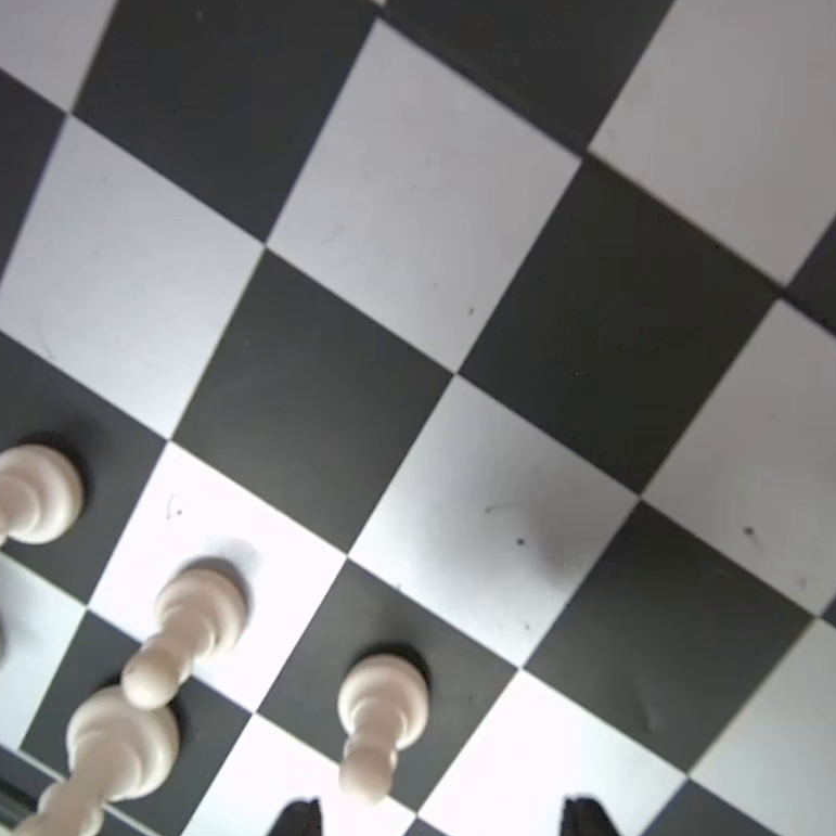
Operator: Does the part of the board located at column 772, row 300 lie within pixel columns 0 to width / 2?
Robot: no
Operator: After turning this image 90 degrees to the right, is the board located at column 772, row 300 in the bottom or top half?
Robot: bottom
